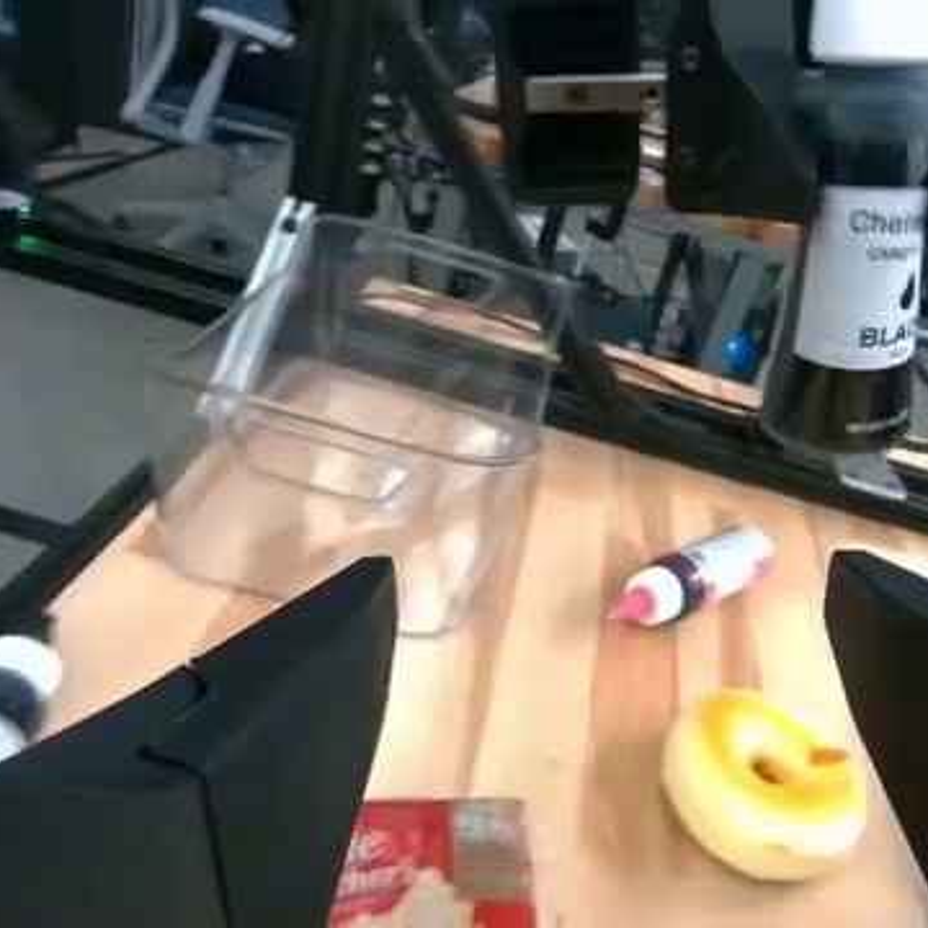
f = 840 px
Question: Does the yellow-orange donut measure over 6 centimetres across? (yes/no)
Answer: yes

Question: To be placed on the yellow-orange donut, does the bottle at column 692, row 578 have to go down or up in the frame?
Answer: down

